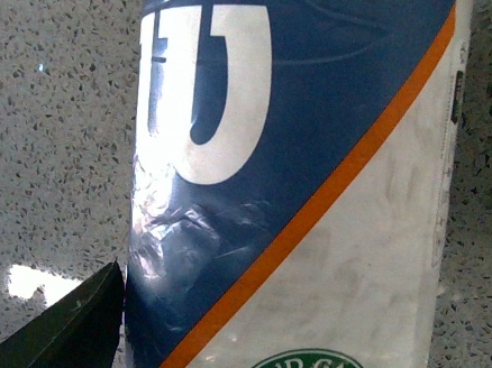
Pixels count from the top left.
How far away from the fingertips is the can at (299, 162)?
approximately 37 mm

